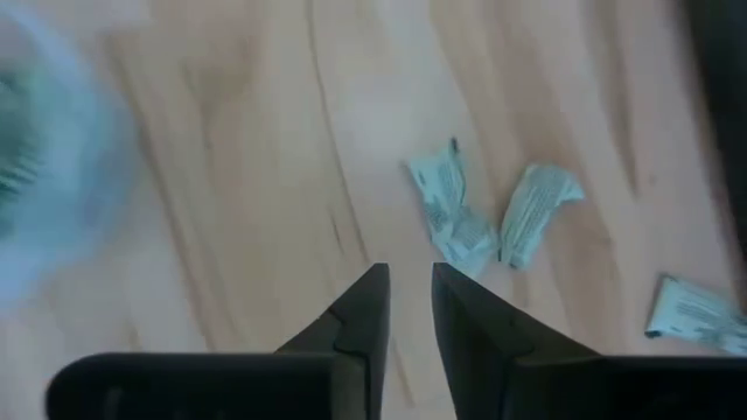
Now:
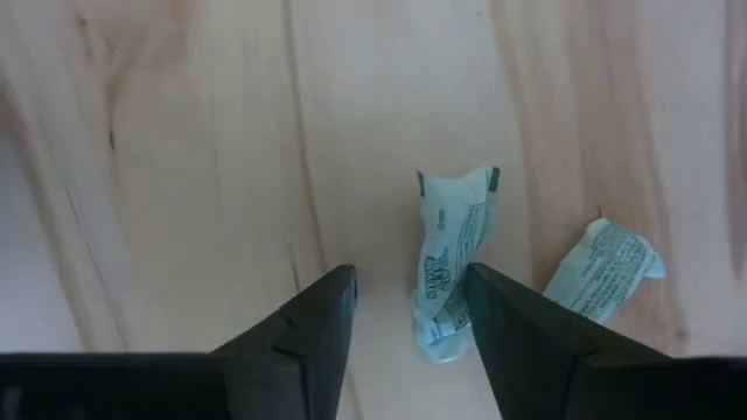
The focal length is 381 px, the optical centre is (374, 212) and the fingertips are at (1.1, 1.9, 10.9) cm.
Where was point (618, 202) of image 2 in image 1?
[541, 147]
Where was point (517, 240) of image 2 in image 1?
[480, 181]
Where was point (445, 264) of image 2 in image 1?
[439, 207]
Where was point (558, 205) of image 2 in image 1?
[501, 155]
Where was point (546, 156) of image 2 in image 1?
[488, 126]
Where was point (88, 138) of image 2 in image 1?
[192, 147]
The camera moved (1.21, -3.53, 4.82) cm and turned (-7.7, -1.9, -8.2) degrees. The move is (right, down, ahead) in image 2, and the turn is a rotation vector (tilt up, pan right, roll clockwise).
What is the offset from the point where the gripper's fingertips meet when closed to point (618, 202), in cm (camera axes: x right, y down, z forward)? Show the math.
Same point in image 1: (541, 147)
Lens distortion: small
Without the rotation = (541, 147) rotated by (7.7, 1.9, 8.2) degrees = (573, 118)
Disparity in y = 118 - 202 = -84 px
Pixels from centre = 118 - 212 = -94 px
Depth = (focal length · move down - pixels from centre · move ahead) / disparity = (381 · (-3.53) - (-94) · 4.82) / (-84) = (-1344.93 - (-453.08)) / (-84) = -891.85 / (-84) = 10.6 cm
Right of the camera = (x - centre x) · depth / focal length = (618 - 374) · 10.6 / 381 = 6.8 cm
Down from the camera = (y - centre y) · depth / focal length = (202 - 212) · 10.6 / 381 = -0.3 cm
From the fingertips = (right, down, depth) - fingertips = (6.8, -0.3, 10.6) - (1.1, 1.9, 10.9) = (5.7, -2.2, -0.3) cm
Between the fingers? no
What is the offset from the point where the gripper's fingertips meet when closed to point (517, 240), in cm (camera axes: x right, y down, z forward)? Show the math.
Same point in image 1: (480, 181)
Lens distortion: small
Without the rotation = (480, 181) rotated by (7.7, 1.9, 8.2) degrees = (503, 145)
Disparity in y = 145 - 240 = -95 px
Pixels from centre = 145 - 212 = -67 px
Depth = (focal length · move down - pixels from centre · move ahead) / disparity = (381 · (-3.53) - (-67) · 4.82) / (-95) = (-1344.93 - (-322.94)) / (-95) = -1021.99 / (-95) = 10.8 cm
Right of the camera = (x - centre x) · depth / focal length = (517 - 374) · 10.8 / 381 = 4.1 cm
Down from the camera = (y - centre y) · depth / focal length = (240 - 212) · 10.8 / 381 = 0.8 cm
From the fingertips = (right, down, depth) - fingertips = (4.1, 0.8, 10.8) - (1.1, 1.9, 10.9) = (3.0, -1.1, -0.1) cm
Between the fingers? maybe
